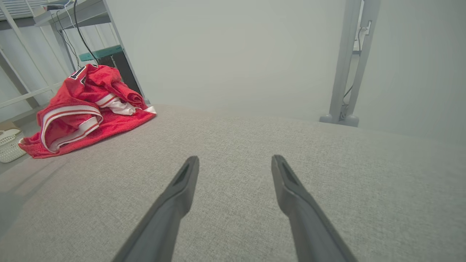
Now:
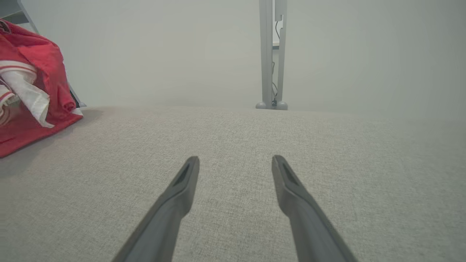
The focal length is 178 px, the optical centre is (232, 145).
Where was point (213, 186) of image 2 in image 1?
hidden
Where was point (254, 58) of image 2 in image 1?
[327, 65]
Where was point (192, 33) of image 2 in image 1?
[262, 37]
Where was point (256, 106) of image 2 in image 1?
[320, 118]
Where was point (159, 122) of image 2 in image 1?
[232, 130]
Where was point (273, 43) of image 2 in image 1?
[354, 47]
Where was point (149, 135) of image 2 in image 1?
[225, 143]
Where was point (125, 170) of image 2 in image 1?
[207, 182]
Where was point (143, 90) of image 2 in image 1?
[203, 91]
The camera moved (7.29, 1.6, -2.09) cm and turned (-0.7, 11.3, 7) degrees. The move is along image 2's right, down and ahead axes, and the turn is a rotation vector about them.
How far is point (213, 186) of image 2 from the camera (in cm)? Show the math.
Same point in image 1: hidden, so can't triangulate
Depth ≈ 19.8 cm
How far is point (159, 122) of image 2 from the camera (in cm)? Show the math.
Same point in image 1: (232, 130)
Lens distortion: small
With the camera's turn undone = (232, 130) rotated by (0.7, -11.3, -7) degrees = (194, 130)
Parallax in x = 194 − 159 = 35 px
Pixels from centre = 194 − 232 = -38 px
Depth = (focal length × move right − pixels from centre × move ahead) / parallax = (178 × 7.29 − (-38) × (-2.09)) / 35 = (1297.62 − 79.42) / 35 = 1218.2 / 35 = 34.8 cm
